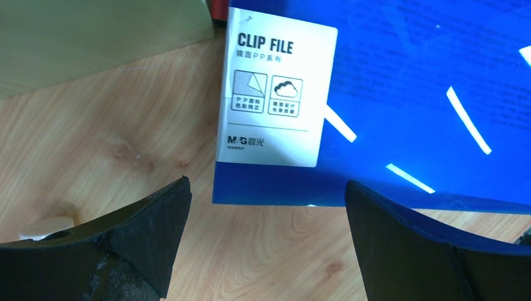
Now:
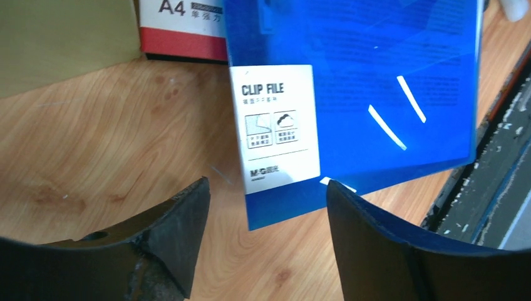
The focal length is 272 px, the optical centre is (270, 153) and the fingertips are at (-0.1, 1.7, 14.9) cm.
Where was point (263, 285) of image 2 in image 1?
[311, 271]
